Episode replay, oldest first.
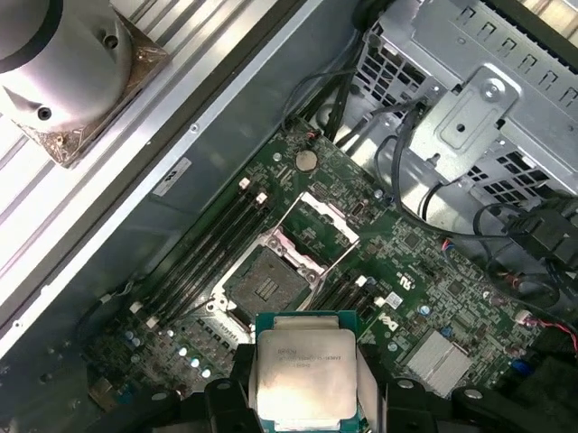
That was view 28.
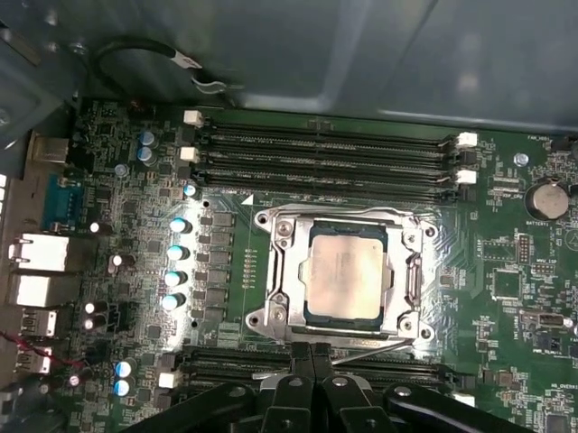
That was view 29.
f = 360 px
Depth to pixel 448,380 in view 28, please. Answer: 312 mm from the camera.
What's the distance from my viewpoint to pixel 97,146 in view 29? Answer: It's roughly 203 mm from the lens.
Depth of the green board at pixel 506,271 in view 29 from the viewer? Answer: It's 200 mm away.
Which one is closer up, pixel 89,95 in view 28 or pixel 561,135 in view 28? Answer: That's pixel 561,135 in view 28.
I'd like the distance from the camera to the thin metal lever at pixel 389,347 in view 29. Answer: It's about 192 mm away.
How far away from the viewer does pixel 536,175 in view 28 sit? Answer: 267 mm from the camera.
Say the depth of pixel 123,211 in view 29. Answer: Roughly 199 mm.
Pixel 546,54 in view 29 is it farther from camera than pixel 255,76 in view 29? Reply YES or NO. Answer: NO
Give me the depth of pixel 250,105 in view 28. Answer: Depth: 243 mm.
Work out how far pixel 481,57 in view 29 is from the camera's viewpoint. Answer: Roughly 143 mm from the viewpoint.
